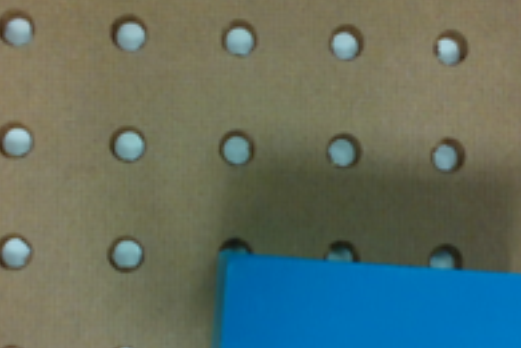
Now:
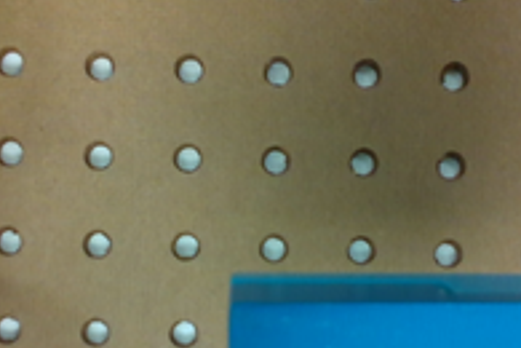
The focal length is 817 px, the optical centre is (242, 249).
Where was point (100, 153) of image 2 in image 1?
[16, 138]
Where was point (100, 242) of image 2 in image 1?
[17, 249]
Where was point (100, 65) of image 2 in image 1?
[16, 27]
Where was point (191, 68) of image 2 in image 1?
[131, 32]
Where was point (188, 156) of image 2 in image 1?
[128, 142]
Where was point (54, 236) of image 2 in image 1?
out of view
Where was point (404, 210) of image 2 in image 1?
[393, 208]
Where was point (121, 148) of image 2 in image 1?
[44, 131]
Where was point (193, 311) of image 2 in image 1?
[136, 335]
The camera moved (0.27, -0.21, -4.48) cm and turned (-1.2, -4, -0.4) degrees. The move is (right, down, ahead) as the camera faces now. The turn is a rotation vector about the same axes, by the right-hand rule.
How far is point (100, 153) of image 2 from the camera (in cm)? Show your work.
In image 1: (16, 138)
Lens distortion: small
With the camera's turn undone = (16, 138) rotated by (1.2, 4, 0.4) degrees = (77, 121)
Disparity in y = 121 - 153 = -32 px
Pixels from centre = 121 - 249 = -128 px
Depth = (focal length * move down - pixels from centre * move ahead) / disparity = (817 * (-0.21) - (-128) * (-4.48)) / (-32) = (-171.57 - 573.44) / (-32) = -745.01 / (-32) = 23.3 cm
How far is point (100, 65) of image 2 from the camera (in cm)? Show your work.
In image 1: (16, 27)
Lens distortion: small
With the camera's turn undone = (16, 27) rotated by (1.2, 4, 0.4) degrees = (77, 11)
Disparity in y = 11 - 65 = -54 px
Pixels from centre = 11 - 249 = -238 px
Depth = (focal length * move down - pixels from centre * move ahead) / disparity = (817 * (-0.21) - (-238) * (-4.48)) / (-54) = (-171.57 - 1066.24) / (-54) = -1237.81 / (-54) = 22.9 cm
